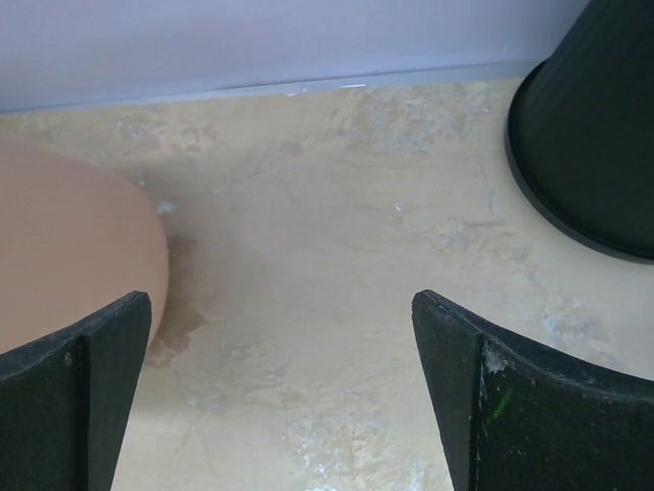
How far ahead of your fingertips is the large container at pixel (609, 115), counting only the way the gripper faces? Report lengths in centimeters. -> 18.4 centimetres
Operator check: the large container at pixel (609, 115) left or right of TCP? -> right
